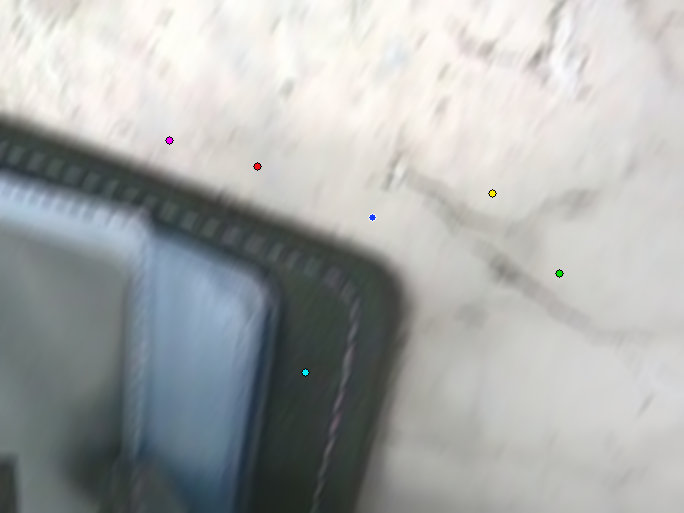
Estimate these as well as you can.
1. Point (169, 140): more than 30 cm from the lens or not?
no
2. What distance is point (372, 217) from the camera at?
13 cm
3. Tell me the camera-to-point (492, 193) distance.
12 cm
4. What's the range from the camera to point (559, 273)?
12 cm
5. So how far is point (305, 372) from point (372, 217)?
2 cm
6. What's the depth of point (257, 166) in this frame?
13 cm
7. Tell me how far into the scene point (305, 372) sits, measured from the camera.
13 cm
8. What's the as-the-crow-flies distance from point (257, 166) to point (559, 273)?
4 cm
